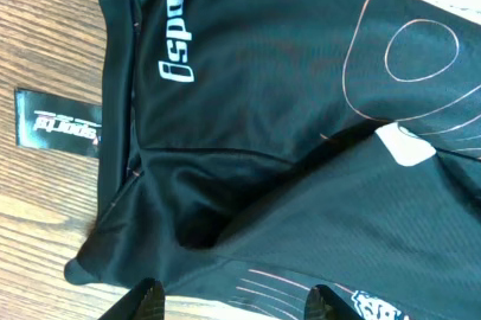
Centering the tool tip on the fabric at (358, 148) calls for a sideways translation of 2.1 in right.
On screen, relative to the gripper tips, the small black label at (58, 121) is higher.
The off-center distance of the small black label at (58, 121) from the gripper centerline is 3.5 in left.
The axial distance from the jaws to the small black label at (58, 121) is 4.4 in.
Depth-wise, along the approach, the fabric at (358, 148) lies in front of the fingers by 3.3 in.
